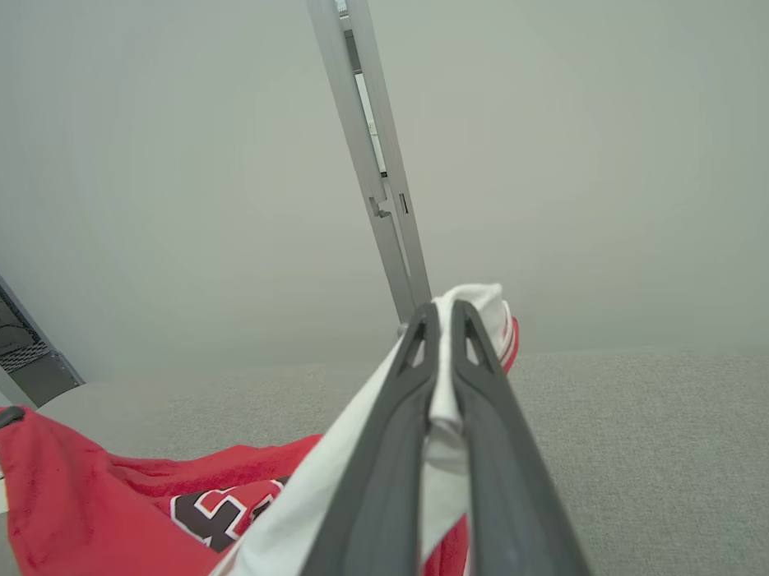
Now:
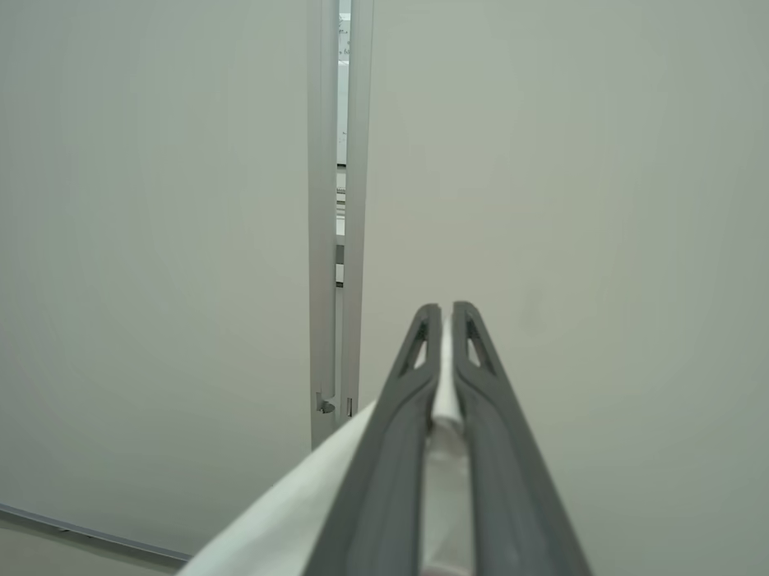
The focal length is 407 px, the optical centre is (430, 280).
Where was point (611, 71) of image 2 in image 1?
out of view
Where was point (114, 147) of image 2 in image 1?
out of view
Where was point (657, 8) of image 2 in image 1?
out of view
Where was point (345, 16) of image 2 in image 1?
out of view
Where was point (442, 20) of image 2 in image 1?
out of view
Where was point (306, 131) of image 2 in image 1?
out of view
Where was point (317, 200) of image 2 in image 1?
out of view
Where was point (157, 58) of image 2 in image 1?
out of view
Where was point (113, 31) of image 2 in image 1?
out of view
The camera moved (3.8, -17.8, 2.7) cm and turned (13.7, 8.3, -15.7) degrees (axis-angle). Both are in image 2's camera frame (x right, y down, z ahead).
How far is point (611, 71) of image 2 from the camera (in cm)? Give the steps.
In image 1: out of view, so can't triangulate
Depth ≈ 39.8 cm
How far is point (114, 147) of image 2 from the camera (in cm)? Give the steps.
In image 1: out of view, so can't triangulate
Depth ≈ 46.0 cm
